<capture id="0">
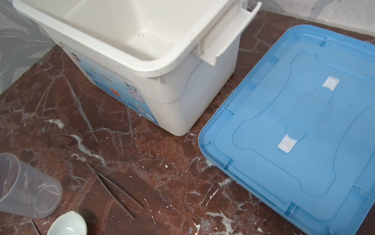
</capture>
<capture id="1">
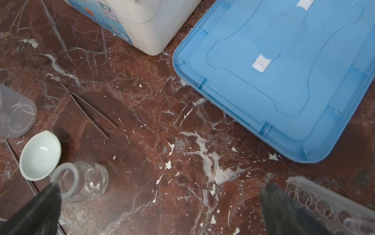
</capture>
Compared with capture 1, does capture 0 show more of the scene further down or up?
up
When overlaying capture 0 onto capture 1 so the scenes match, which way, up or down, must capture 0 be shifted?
up
